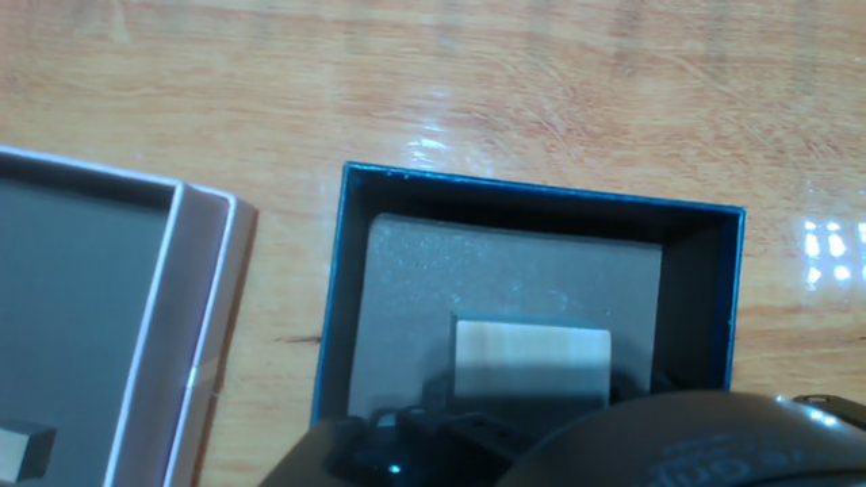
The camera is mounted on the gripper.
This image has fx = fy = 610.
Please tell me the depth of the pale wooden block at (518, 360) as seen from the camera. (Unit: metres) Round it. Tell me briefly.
Depth: 0.22 m.
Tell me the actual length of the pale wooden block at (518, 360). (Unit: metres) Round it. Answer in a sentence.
It's 0.06 m long.
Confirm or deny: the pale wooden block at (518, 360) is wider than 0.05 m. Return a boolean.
False
